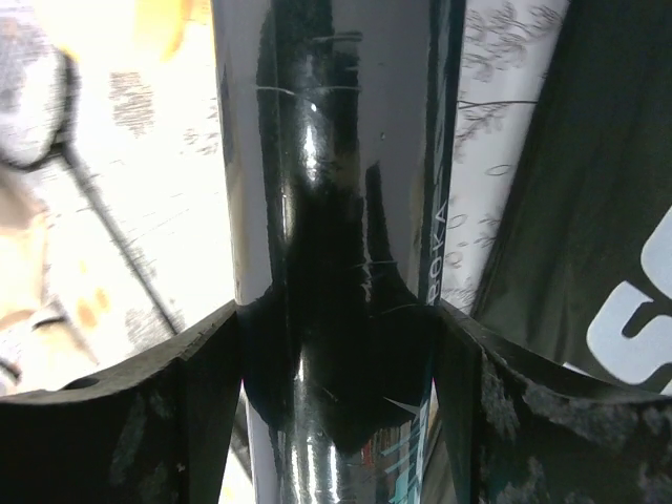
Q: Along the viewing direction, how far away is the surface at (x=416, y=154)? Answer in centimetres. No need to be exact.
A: 9
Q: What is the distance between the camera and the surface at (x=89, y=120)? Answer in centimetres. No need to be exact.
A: 33
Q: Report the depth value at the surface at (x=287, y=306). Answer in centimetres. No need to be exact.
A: 10
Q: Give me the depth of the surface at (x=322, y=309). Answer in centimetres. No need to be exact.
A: 10
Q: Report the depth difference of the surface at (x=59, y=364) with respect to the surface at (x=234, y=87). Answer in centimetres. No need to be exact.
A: 30
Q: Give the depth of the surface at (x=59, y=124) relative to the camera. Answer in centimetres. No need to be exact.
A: 35
